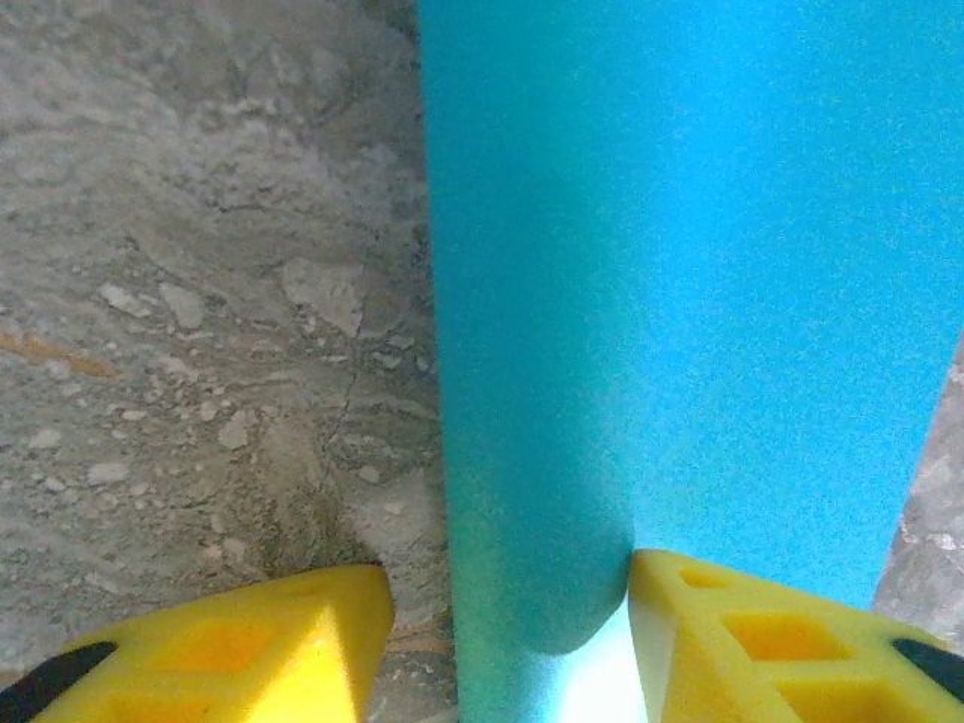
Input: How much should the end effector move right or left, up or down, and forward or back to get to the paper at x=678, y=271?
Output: Move 2.2 centimeters to the right, 5.0 centimeters up and 0.3 centimeters forward.
